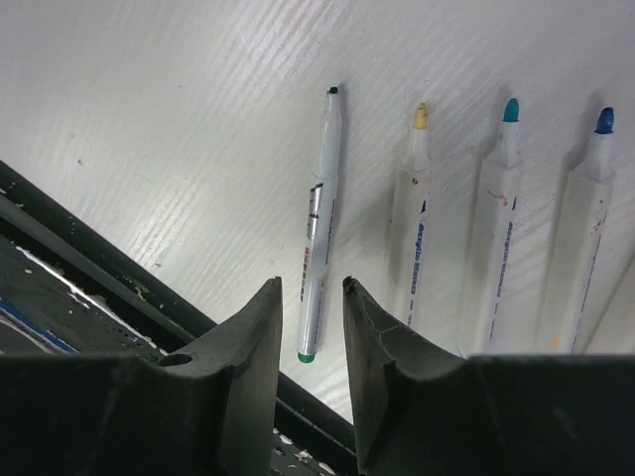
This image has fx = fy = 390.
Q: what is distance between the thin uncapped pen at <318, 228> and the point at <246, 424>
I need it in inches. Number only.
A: 3.7
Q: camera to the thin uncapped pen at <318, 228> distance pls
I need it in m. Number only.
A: 0.153
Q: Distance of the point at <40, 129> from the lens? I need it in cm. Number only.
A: 17.2
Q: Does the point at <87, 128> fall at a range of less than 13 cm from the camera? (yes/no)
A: No.
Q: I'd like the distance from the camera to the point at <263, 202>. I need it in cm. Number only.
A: 16.1
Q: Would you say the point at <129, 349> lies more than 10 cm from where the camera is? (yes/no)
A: Yes.
